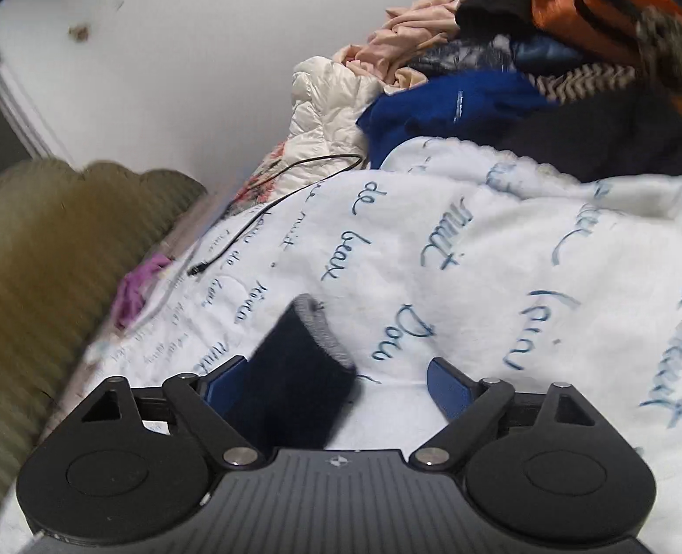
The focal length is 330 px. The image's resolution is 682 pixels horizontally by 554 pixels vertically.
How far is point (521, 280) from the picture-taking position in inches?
3.89

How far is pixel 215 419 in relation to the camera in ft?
0.223

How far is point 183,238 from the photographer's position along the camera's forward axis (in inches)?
39.09

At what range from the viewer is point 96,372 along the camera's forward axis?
37.1 centimetres

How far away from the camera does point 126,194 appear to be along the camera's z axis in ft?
4.124

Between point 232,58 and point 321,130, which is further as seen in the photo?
point 232,58

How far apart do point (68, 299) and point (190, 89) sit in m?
1.211

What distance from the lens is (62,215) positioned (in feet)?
3.043

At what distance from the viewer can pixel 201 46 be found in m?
1.246

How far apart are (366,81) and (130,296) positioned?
2.178 feet

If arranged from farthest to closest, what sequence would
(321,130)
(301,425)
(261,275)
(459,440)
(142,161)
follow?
1. (142,161)
2. (321,130)
3. (261,275)
4. (301,425)
5. (459,440)

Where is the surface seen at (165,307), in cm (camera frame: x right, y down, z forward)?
(-20.8, 3.5, 34.5)

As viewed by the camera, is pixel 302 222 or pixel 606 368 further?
pixel 302 222

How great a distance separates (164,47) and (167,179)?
2.545 ft

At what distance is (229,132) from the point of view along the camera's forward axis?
1.536 m

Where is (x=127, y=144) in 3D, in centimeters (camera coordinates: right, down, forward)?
(-113.2, -71.5, 134.9)

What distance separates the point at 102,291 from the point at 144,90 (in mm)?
1178

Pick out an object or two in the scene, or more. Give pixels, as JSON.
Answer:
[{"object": "grey cuff", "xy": [319, 327]}]
